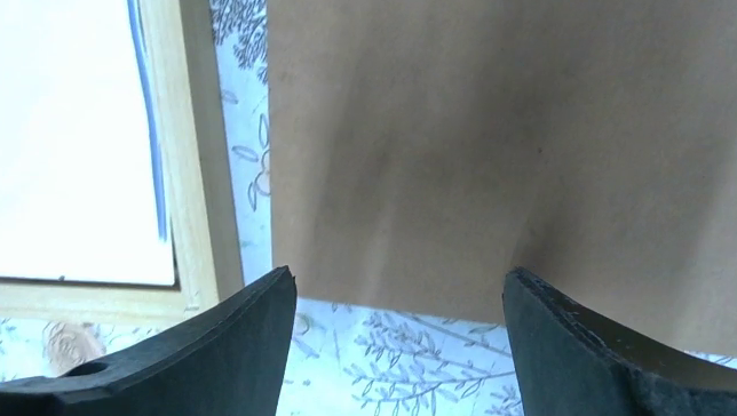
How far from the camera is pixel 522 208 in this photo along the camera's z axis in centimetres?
14.6

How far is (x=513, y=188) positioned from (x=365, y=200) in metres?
0.047

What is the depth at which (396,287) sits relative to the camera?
0.539 ft

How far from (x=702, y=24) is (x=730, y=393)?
114mm

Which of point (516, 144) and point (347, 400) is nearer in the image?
point (516, 144)

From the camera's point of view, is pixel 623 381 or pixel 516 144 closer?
pixel 623 381

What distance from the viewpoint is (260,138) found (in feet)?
0.567

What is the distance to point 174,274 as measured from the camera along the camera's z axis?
0.189 m

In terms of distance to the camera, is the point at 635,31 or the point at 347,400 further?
the point at 347,400

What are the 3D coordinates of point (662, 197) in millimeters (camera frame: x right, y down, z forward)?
(82, -3, 132)

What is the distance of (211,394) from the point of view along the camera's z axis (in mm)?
87

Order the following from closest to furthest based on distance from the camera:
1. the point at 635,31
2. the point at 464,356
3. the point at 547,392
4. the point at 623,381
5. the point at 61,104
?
1. the point at 623,381
2. the point at 547,392
3. the point at 635,31
4. the point at 464,356
5. the point at 61,104

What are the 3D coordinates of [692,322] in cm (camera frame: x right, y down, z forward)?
(9.4, 3.3, 13.5)

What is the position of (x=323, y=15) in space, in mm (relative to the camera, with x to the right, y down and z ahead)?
(-14, -60, 156)

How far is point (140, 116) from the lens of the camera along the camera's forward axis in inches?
7.37

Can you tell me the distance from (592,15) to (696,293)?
83 mm

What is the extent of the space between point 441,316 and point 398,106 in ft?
0.225

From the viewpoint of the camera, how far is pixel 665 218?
13.3cm

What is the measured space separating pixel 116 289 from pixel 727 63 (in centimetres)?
21.2

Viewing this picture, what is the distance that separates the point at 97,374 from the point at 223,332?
0.025 metres

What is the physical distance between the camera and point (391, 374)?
0.563 feet

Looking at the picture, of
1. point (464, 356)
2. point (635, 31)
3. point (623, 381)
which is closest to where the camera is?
point (623, 381)

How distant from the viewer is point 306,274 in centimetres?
17.5
